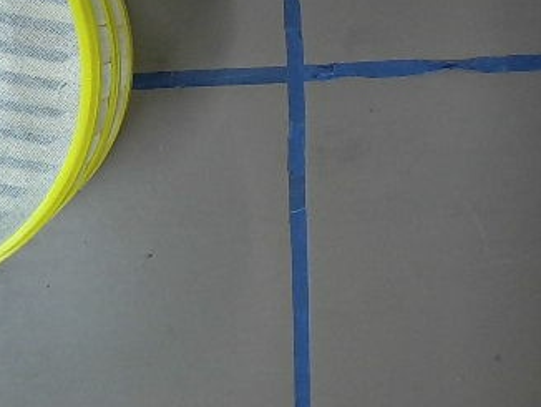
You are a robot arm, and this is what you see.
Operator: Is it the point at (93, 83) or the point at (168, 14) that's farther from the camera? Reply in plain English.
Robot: The point at (168, 14).
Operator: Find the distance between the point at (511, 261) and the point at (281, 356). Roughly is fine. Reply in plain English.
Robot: About 155mm.
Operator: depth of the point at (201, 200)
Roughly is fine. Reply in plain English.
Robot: 472mm.
